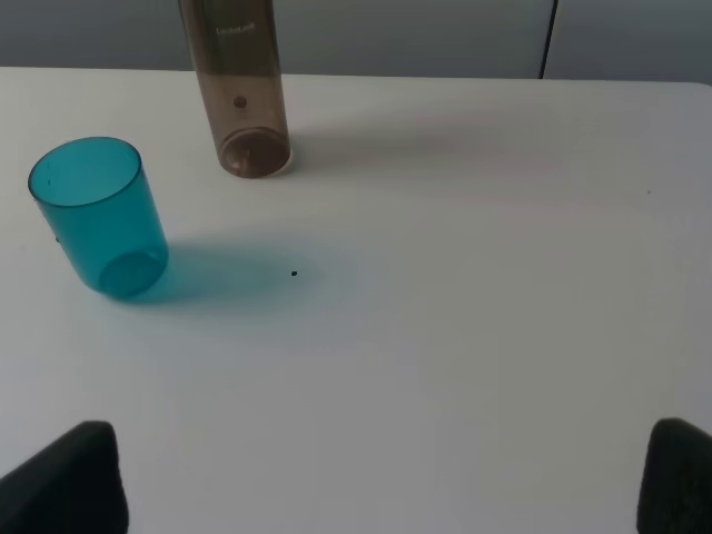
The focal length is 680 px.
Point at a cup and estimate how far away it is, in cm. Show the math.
Location: (90, 189)
Opposite edges: (68, 144), (148, 286)
Apparent span = sqrt((148 - 68)**2 + (286 - 144)**2) = 163 px
Actual span ~ 10.8 cm
Distance = focal length * actual span / apparent span = 680 * 10.8 / 163 = 45.1 cm
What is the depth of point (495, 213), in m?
0.537
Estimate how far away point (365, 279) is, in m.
0.490
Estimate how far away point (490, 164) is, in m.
0.580
